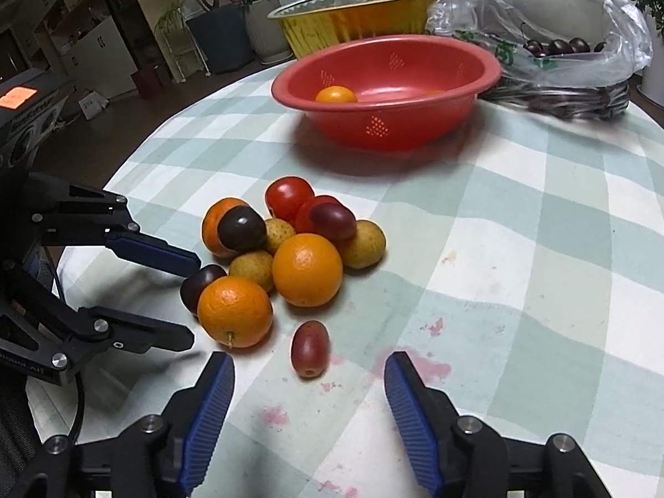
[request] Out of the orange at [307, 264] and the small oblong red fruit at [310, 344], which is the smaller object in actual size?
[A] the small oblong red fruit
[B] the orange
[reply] A
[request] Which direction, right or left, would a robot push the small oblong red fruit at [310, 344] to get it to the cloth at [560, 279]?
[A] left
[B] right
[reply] B
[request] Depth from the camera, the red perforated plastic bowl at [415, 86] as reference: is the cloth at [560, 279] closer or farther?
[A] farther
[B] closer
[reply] B
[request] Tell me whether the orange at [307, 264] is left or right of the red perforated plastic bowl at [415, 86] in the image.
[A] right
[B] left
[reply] B
